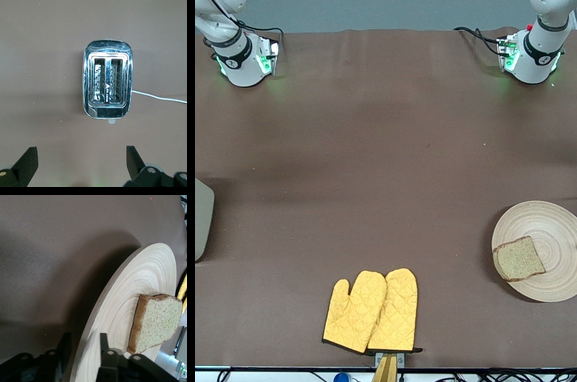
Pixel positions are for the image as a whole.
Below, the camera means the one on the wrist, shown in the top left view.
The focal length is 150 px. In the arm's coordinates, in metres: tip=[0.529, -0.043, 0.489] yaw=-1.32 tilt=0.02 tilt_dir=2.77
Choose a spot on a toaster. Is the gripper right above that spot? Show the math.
Toaster: pixel (107, 83)
Spot straight below the gripper: (88, 99)
Error right in the picture: about 0.058 m
Error up in the picture: about 0.049 m
Picture right, in the arm's axes = (cos(yaw), sin(yaw)) = (cos(-1.32), sin(-1.32)) = (0.248, -0.969)
Picture up, in the arm's axes = (-sin(yaw), cos(yaw)) = (0.969, 0.248)
Move = error right * picture right + error up * picture up = 0.058 * (0.248, -0.969) + 0.049 * (0.969, 0.248) = (0.062, -0.044) m
Goal = tip + move = (0.529, -0.043) + (0.062, -0.044) = (0.591, -0.087) m
Length of the move = sqrt(0.062^2 + (-0.044)^2) = 0.076 m
Lined up (within 0.02 m)? 0.076 >= 0.02, so no
